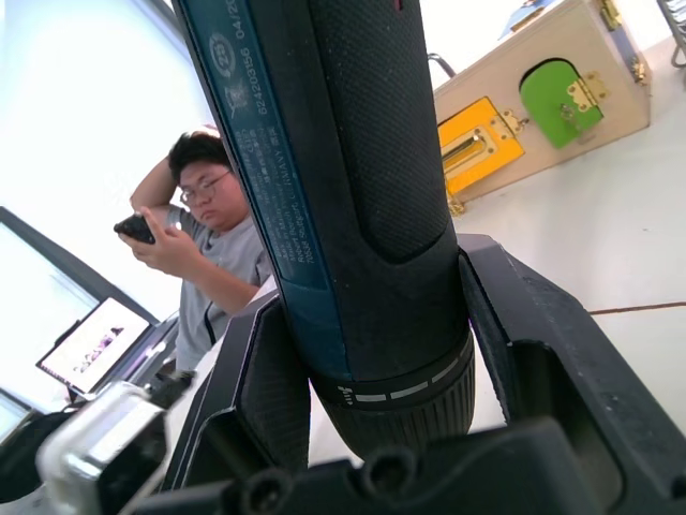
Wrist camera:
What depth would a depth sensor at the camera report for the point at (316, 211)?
62mm
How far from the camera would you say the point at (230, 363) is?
71mm
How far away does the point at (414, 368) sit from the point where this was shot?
75mm
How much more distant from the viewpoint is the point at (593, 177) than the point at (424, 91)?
293mm
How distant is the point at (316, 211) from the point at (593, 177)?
369mm
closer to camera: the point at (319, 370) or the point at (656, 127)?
The point at (319, 370)
